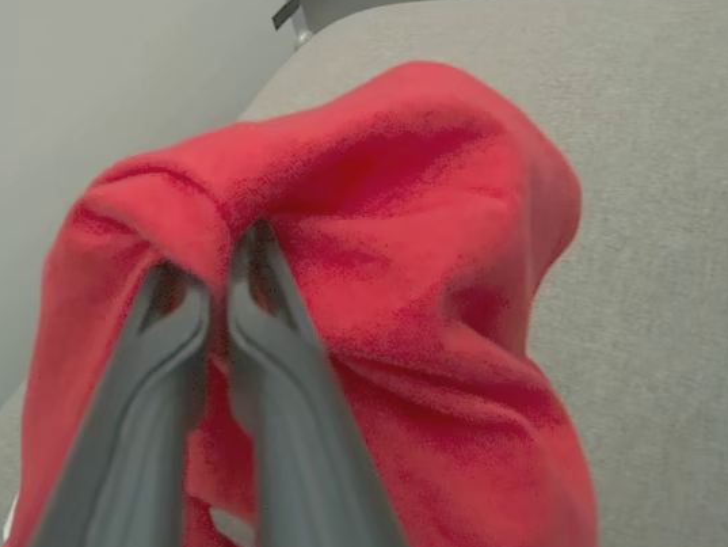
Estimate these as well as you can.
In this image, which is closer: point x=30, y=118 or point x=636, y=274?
Point x=636, y=274, it seems.

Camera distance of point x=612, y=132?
Maybe 42.8cm.

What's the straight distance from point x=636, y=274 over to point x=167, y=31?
It's about 46.9cm.

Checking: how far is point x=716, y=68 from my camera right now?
It's roughly 45.8cm from the lens.

